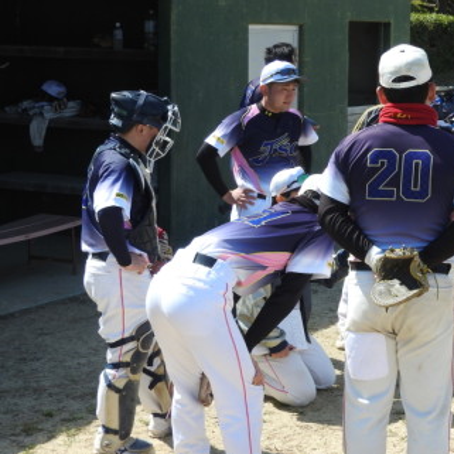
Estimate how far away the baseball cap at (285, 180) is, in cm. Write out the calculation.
Edges: (269, 188), (306, 172)
Actual span: about 20.4 cm
Span in the image = sqrt((306 - 269)^2 + (188 - 172)^2) = 40 px
Focal length: about 1350 px
Depth = focal length * actual span / span in the image = 1350 * 20.4 / 40 = 688.5 cm
